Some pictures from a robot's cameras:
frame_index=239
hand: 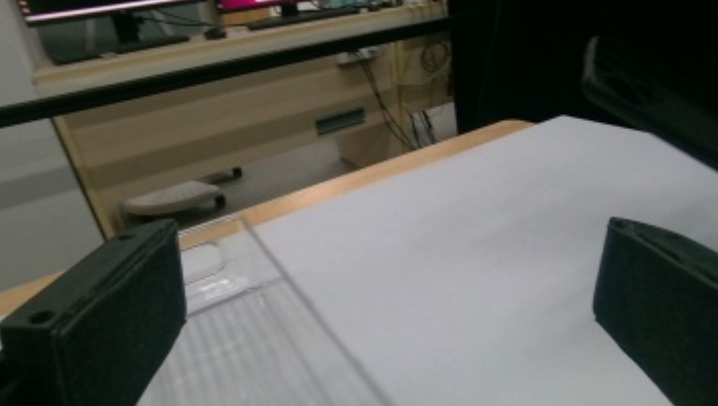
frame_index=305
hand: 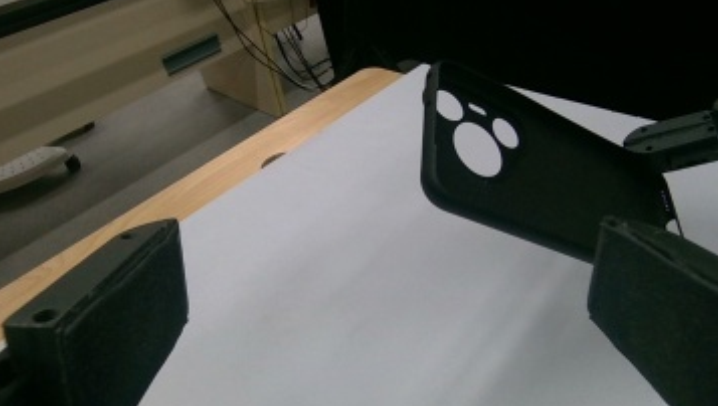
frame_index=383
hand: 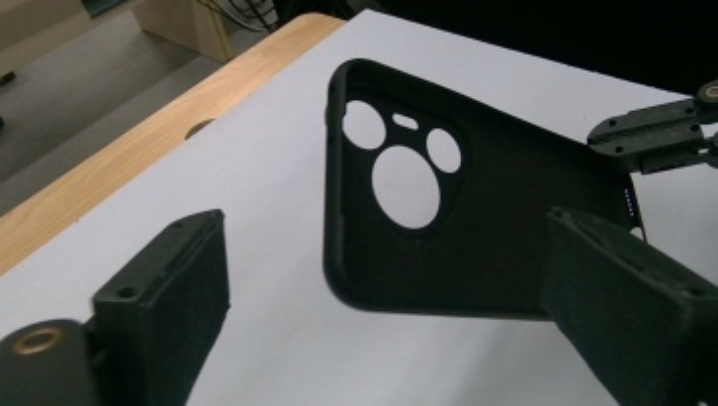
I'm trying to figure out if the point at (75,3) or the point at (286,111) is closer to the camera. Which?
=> the point at (286,111)
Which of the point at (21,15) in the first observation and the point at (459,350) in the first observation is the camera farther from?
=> the point at (21,15) in the first observation
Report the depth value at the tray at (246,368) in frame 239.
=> approximately 0.30 m
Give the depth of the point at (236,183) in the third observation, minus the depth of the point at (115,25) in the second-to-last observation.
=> -0.84 m
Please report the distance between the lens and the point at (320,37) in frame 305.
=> approximately 2.11 m
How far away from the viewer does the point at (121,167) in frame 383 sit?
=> approximately 0.42 m
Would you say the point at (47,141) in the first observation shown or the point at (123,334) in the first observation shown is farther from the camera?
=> the point at (47,141) in the first observation shown
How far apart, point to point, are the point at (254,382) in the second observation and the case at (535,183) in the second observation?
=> approximately 0.22 m
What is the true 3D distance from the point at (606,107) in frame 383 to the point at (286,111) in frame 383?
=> approximately 0.29 m
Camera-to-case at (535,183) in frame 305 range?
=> approximately 0.21 m
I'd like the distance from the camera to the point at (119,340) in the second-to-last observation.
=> approximately 0.07 m
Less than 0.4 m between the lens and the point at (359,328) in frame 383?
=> yep
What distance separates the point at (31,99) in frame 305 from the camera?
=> approximately 1.14 m
